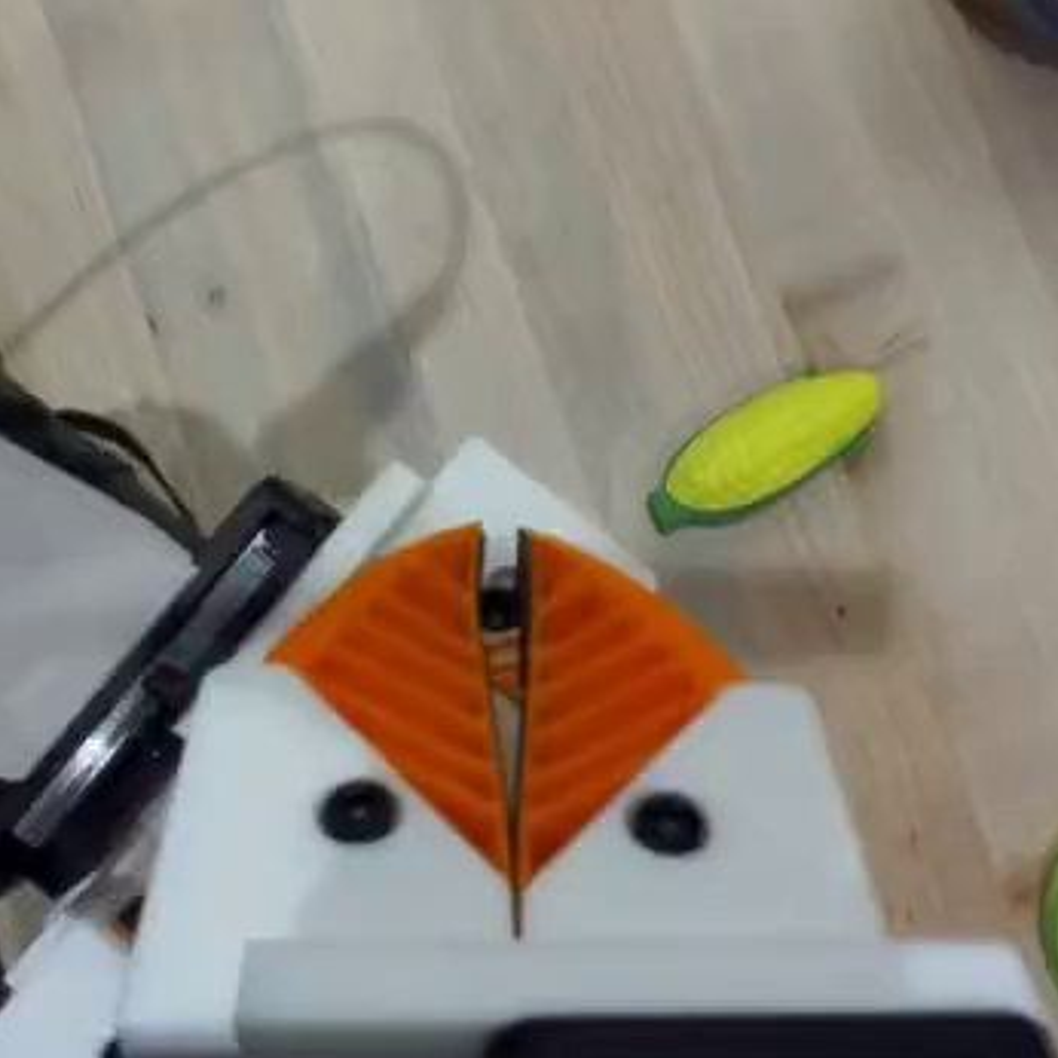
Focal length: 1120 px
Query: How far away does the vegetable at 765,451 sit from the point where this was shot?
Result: 38.6 centimeters.
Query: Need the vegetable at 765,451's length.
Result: 9.5 centimeters.
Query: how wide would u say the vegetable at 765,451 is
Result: 3.8 centimeters.
